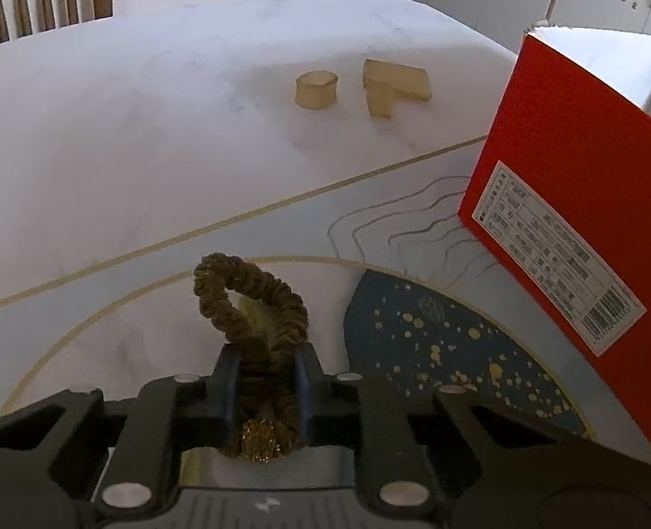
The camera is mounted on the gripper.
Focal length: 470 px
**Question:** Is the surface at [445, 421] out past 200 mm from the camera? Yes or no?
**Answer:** No.

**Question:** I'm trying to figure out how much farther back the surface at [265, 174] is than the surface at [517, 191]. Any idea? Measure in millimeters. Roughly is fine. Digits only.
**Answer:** 41

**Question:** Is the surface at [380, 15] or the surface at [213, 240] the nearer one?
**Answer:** surface at [213, 240]

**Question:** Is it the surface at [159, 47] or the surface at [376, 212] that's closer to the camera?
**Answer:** surface at [376, 212]

